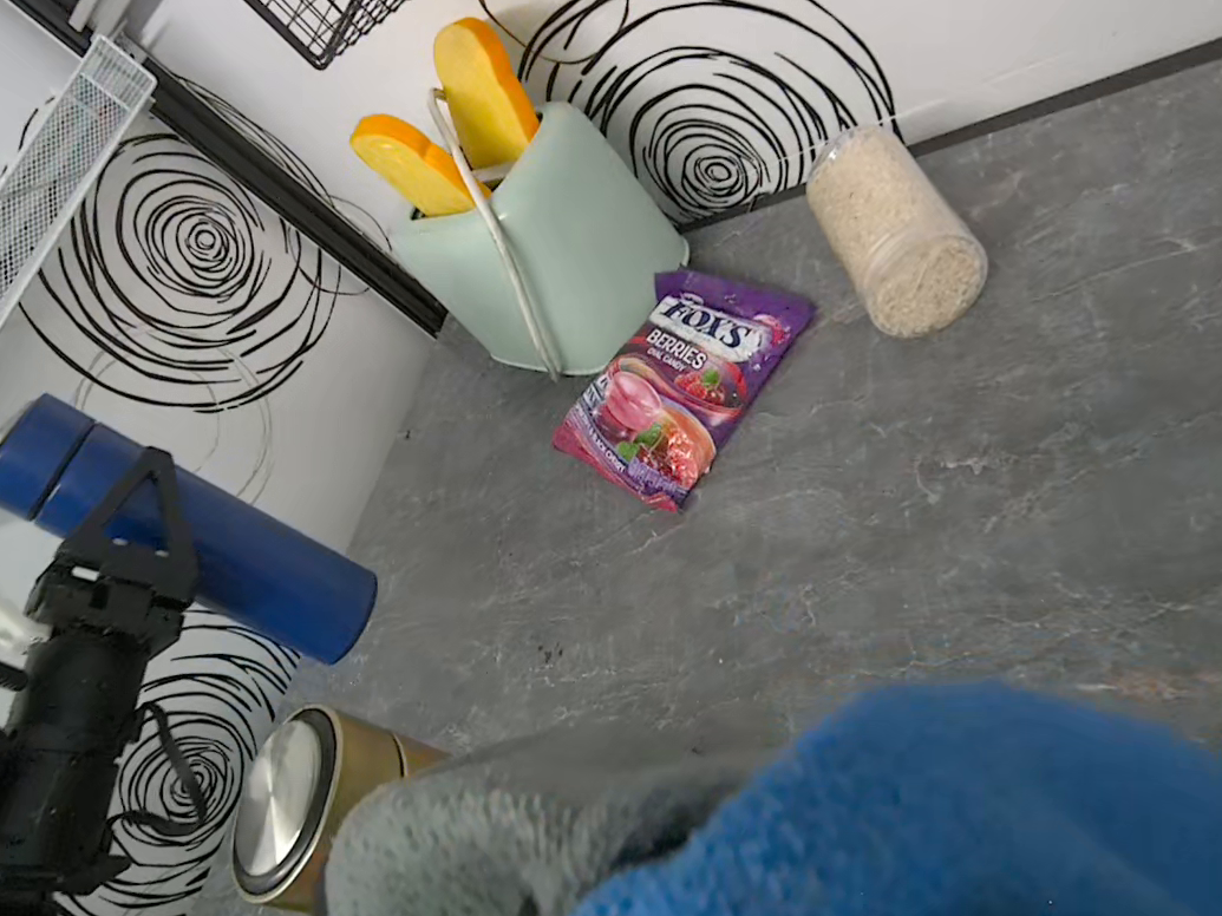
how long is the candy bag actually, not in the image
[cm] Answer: Tip to tip, the candy bag measures about 16.1 centimetres.
